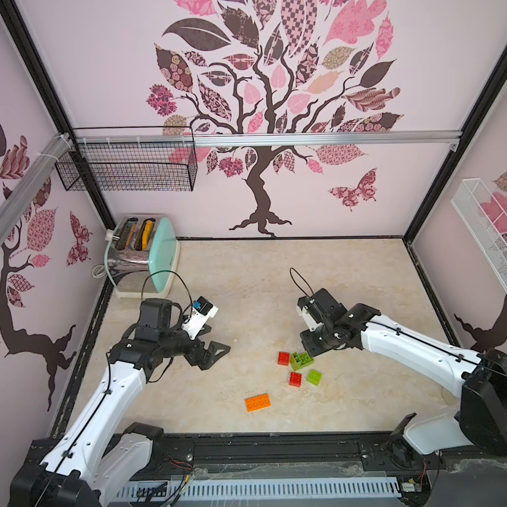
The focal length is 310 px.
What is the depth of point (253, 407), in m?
0.828
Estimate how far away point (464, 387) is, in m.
0.425
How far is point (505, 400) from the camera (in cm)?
45.4
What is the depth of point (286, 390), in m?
0.860
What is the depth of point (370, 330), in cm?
56.6
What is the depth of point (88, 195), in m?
1.060
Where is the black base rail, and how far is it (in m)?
(403, 454), 0.652 m
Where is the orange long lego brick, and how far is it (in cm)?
(258, 402), 83.0 cm
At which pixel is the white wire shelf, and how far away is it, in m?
(502, 252), 0.821 m
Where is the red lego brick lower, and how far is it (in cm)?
(295, 379), 85.9 cm
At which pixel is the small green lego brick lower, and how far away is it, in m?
(315, 377), 0.866 m
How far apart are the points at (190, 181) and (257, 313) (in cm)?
47.0
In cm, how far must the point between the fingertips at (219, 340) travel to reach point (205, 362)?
10.1
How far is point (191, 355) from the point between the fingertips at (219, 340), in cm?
10.2
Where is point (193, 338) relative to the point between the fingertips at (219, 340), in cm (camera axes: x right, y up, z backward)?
-4.8, 2.5, 9.1
